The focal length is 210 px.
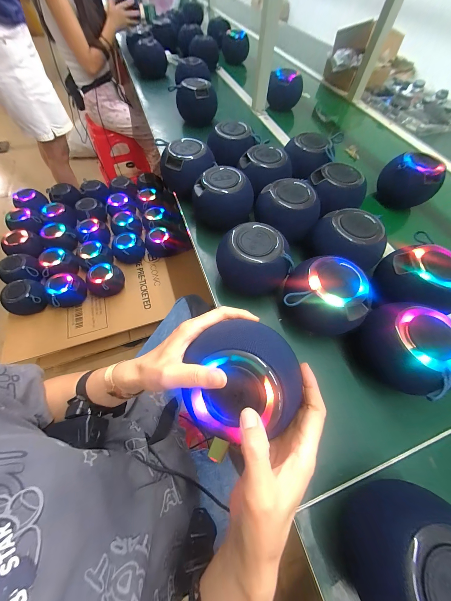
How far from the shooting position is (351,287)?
1.075 ft

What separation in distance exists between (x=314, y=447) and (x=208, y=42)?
1.58 metres

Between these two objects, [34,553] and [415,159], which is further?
[415,159]

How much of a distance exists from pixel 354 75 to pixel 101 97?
50.44 inches

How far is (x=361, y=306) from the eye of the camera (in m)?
0.32

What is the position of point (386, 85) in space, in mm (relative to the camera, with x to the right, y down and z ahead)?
(721, -962, 959)

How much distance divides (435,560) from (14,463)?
38.1 centimetres

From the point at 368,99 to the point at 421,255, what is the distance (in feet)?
3.19

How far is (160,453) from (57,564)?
20.1 cm

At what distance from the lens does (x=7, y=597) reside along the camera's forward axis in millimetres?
141

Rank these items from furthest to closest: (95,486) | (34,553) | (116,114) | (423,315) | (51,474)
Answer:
(116,114) > (423,315) > (95,486) > (51,474) > (34,553)

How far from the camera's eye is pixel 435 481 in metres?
0.29

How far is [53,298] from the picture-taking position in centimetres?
75.3

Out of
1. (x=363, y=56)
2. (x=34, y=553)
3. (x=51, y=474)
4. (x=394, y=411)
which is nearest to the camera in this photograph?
(x=34, y=553)

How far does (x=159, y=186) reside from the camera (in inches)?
43.26

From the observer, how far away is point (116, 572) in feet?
0.65

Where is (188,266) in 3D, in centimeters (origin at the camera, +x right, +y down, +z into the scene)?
(-15.9, -14.6, 92.0)

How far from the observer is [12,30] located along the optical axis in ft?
2.60

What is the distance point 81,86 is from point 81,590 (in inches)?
74.39

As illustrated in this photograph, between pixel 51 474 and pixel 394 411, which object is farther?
pixel 394 411

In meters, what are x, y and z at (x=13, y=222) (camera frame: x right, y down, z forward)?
(-0.899, -0.331, 0.910)

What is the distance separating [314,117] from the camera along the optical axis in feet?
3.57

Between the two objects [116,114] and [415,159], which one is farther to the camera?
[116,114]
